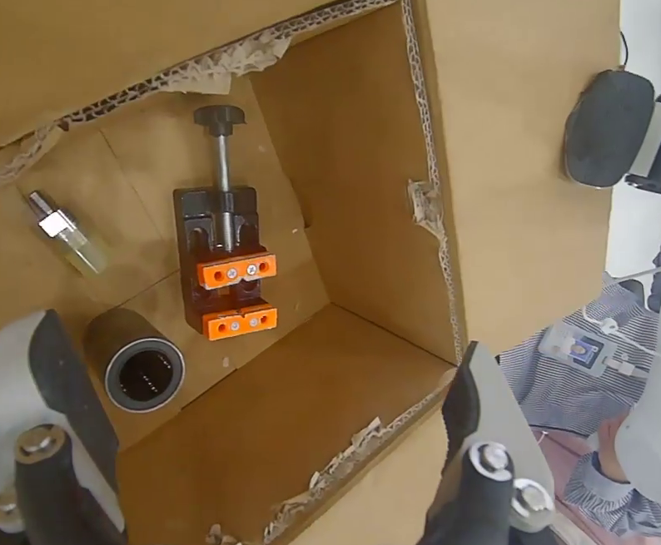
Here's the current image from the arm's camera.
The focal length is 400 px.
| est. distance the spot at (x=174, y=82) to the spot at (x=578, y=22) (cm) | 22 |
| measured distance the spot at (x=416, y=237) to the spot at (x=78, y=33) (cm) | 20 |
| the spot at (x=578, y=22)-the spot at (x=78, y=33) closer to camera | spot at (x=78, y=33) |
| the spot at (x=174, y=82) camera range (cm) | 14 |
| foreground pick, the spot at (x=255, y=105) vs the spot at (x=608, y=512) | spot at (x=255, y=105) |
| estimated 3D distance, the spot at (x=608, y=512) to the spot at (x=255, y=105) (cm) | 88 |
| estimated depth of the spot at (x=273, y=502) (cm) | 23 |
